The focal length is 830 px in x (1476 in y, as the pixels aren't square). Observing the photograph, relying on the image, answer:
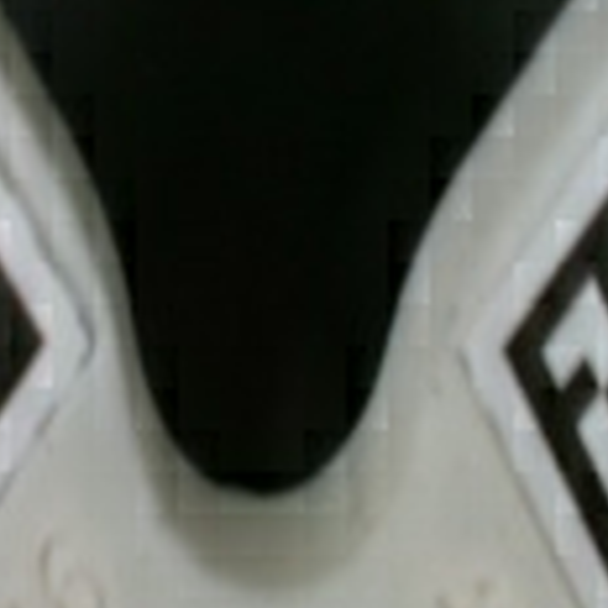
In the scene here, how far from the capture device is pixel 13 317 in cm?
6.2

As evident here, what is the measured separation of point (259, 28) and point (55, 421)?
0.044 metres

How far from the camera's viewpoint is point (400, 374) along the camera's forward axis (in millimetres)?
75

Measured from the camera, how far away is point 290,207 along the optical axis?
0.334ft

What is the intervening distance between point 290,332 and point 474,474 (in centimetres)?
3.8

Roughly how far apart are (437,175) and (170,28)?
34mm

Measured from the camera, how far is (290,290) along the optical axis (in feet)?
0.338

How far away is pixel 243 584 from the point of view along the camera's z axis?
0.068 meters

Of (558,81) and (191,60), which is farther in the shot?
(191,60)

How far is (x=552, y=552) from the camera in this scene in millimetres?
72

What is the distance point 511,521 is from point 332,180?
0.039 metres

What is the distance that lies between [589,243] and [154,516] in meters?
0.037

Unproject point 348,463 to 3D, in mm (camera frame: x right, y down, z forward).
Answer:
(4, 9, 79)

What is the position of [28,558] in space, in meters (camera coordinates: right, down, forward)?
(-0.022, 0.011, 0.064)

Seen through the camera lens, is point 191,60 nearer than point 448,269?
No

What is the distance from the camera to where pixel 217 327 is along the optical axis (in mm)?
103

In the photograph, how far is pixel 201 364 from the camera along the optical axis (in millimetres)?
103

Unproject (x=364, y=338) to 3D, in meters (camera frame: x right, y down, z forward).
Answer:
(0.008, 0.002, 0.105)

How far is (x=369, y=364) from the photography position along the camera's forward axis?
0.106 meters

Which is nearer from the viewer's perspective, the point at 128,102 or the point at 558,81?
the point at 558,81

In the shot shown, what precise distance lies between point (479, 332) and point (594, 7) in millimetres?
20
